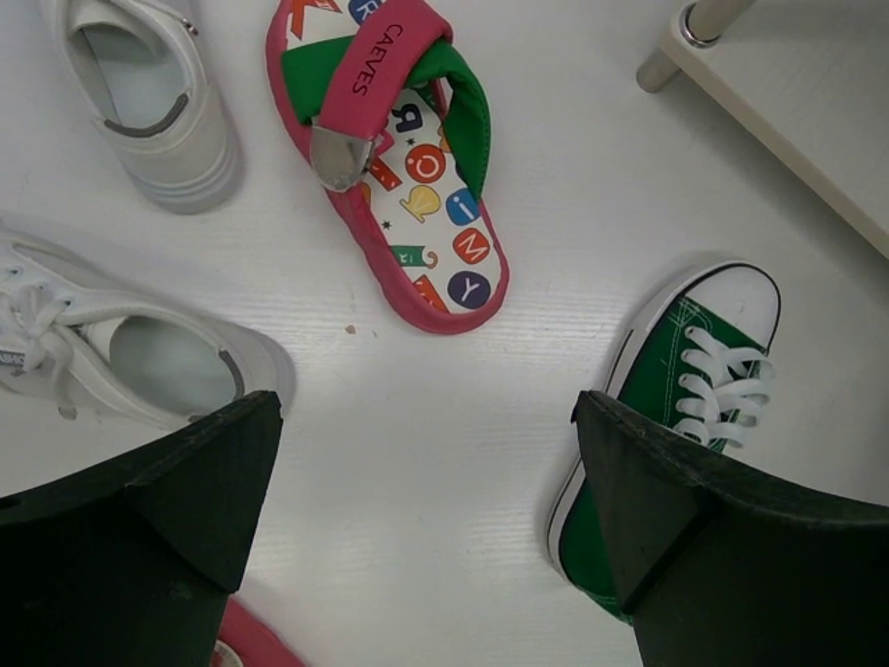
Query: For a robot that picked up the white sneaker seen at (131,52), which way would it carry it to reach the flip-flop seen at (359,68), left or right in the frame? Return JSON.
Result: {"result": "right"}
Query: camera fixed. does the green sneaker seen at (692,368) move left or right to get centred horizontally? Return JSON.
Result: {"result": "left"}
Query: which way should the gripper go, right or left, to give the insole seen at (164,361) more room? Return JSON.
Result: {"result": "right"}
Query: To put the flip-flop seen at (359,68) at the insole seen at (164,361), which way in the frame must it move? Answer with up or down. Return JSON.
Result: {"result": "down"}
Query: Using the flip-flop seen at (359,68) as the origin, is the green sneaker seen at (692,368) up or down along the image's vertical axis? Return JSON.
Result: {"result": "down"}
